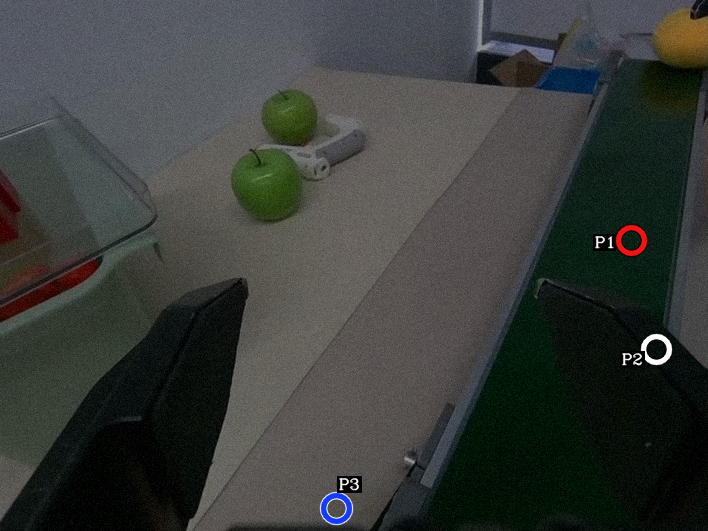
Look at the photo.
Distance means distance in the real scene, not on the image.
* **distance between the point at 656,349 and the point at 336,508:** 24.6 cm
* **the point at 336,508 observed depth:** 26.5 cm
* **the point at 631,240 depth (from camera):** 29.4 cm
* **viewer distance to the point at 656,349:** 6.8 cm
